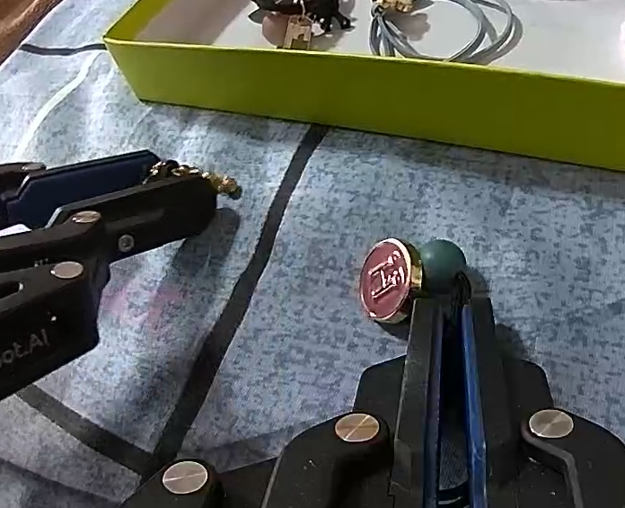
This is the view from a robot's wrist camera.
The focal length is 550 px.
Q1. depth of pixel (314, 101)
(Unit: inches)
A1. 6.5 inches

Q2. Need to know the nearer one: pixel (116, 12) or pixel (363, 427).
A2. pixel (363, 427)

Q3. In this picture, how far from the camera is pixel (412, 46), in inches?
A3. 7.2 inches

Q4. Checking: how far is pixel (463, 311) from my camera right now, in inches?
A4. 4.3 inches

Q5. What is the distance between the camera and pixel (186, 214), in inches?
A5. 6.3 inches

